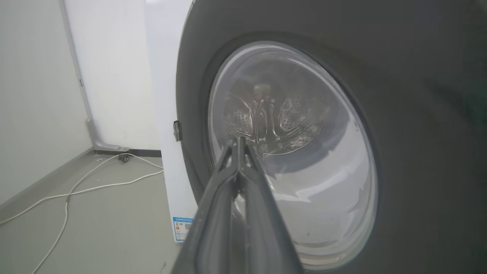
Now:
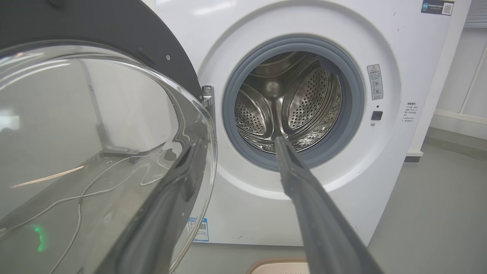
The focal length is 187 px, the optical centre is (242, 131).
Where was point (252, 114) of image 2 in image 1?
[244, 115]
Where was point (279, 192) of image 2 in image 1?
hidden
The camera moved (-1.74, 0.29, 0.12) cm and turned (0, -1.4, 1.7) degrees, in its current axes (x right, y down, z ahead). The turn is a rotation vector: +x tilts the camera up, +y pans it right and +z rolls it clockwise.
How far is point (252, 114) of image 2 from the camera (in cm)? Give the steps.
Same point in image 1: (244, 115)
Lens distortion: small
With the camera's turn undone = (244, 115) rotated by (0, 1.4, -1.7) degrees = (248, 115)
Disparity in x = 248 − 252 = -4 px, too small to triangulate
Depth by eye ≈ 83.8 cm
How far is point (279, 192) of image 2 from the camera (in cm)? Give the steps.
Same point in image 1: hidden, so can't triangulate
Depth by eye ≈ 53.3 cm
